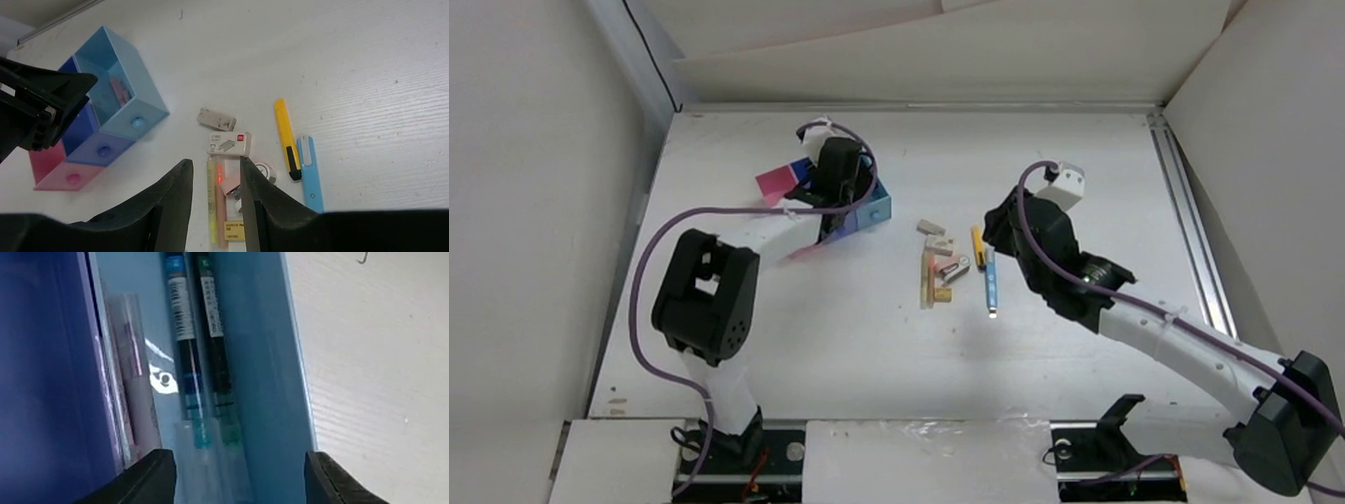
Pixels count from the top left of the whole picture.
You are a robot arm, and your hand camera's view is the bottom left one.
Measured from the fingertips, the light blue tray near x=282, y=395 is 6.1 cm away.
